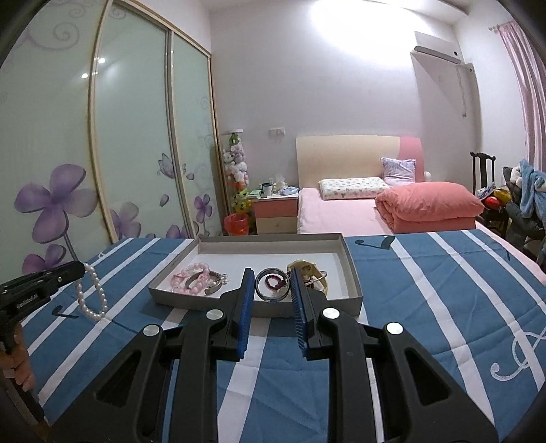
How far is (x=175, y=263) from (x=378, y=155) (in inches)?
87.66

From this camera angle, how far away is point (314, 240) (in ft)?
1.438

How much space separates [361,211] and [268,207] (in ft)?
3.079

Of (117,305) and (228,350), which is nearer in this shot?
(228,350)

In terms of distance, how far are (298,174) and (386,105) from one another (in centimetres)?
134.1

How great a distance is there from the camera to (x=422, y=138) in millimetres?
1871

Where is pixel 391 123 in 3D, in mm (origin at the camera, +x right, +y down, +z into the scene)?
(1320, -1096, 1902)

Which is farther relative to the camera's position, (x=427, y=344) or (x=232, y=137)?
(x=232, y=137)

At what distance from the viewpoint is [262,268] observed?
390mm

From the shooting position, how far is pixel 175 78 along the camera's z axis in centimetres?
136.6

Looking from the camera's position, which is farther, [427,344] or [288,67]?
[288,67]

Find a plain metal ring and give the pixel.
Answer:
[271,300]

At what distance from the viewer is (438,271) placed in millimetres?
292

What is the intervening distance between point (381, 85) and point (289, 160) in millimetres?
1427

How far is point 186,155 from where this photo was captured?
165.6 cm

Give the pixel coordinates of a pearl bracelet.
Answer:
[91,295]

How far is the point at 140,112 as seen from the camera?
1066 mm

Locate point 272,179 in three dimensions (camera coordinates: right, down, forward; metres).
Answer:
(-0.011, -0.472, 2.334)

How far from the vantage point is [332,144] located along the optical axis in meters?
2.057
